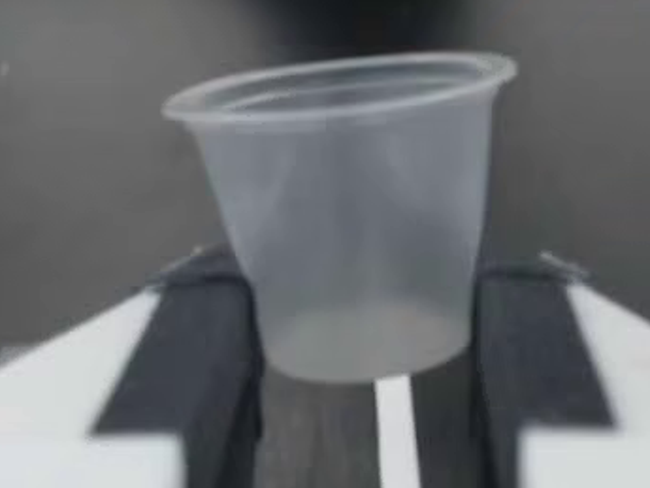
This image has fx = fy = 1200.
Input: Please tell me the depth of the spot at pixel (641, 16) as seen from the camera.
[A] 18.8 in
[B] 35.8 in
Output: A
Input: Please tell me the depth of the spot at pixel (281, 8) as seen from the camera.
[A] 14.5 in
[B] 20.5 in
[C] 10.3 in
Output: B
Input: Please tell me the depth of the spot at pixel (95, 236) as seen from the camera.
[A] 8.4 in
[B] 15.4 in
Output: B
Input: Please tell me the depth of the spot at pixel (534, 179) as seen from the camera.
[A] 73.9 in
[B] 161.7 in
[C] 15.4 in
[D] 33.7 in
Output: C
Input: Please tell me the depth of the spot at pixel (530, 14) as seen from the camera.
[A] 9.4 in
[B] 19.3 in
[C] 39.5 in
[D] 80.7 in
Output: B
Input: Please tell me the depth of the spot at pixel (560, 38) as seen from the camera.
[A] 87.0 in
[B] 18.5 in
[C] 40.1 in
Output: B
